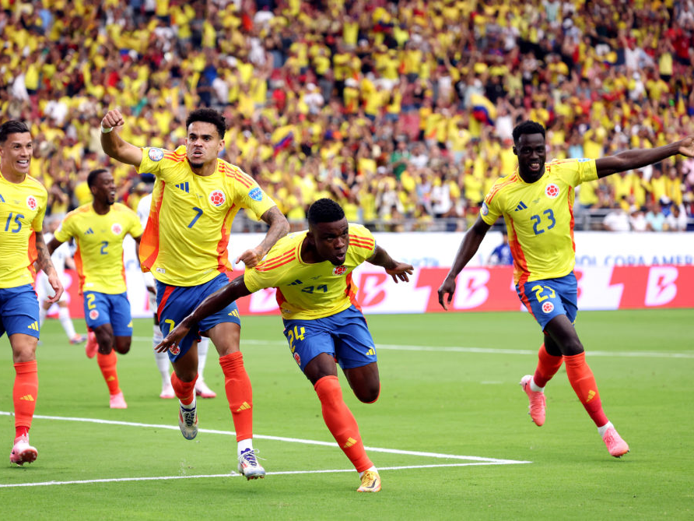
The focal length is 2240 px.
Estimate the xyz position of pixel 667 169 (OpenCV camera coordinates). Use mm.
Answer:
(9366, -2657, 65337)

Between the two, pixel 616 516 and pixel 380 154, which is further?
pixel 380 154

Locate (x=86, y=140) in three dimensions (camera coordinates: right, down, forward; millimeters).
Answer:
(-6315, -2907, 54195)

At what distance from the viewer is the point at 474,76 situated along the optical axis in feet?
225

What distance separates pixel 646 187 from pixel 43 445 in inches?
1857

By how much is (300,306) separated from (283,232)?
27.4 inches

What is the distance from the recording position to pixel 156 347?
1576cm

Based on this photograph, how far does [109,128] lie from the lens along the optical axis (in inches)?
628

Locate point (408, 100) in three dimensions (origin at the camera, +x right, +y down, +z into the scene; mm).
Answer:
(1834, -4789, 67144)

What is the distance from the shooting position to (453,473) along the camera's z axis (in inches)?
622

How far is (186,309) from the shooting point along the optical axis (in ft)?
56.0

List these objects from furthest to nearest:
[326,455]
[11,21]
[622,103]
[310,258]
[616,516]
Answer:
[622,103]
[11,21]
[326,455]
[310,258]
[616,516]

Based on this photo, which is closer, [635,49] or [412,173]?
[412,173]

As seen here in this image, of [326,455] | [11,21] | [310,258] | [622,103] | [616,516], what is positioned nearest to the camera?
[616,516]

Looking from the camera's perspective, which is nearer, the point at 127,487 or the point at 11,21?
the point at 127,487

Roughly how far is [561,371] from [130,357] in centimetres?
820

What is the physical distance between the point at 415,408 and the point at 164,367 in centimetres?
382

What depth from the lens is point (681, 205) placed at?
6299 centimetres

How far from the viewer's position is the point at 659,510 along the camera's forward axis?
13056 mm

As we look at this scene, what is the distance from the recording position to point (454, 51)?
7041cm

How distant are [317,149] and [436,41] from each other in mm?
11378

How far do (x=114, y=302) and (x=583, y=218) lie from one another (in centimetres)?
3429

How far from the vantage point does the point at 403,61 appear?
68.4m
